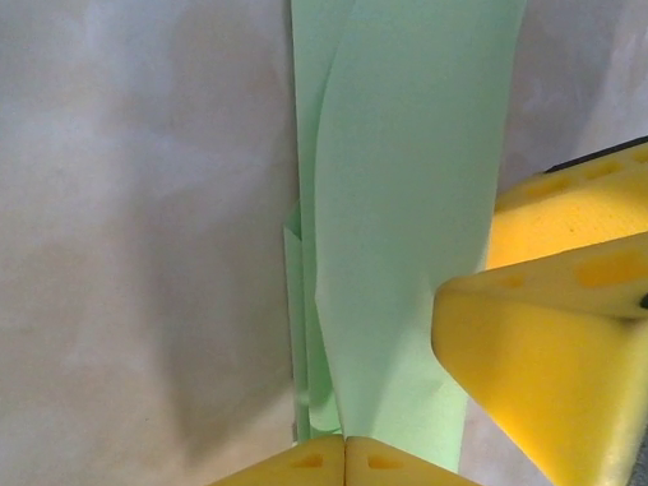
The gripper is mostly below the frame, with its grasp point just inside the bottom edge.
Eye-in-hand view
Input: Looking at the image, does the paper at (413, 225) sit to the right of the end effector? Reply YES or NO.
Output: YES
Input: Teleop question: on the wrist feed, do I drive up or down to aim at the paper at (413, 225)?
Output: up
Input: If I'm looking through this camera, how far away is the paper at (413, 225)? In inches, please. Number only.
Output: 4.3
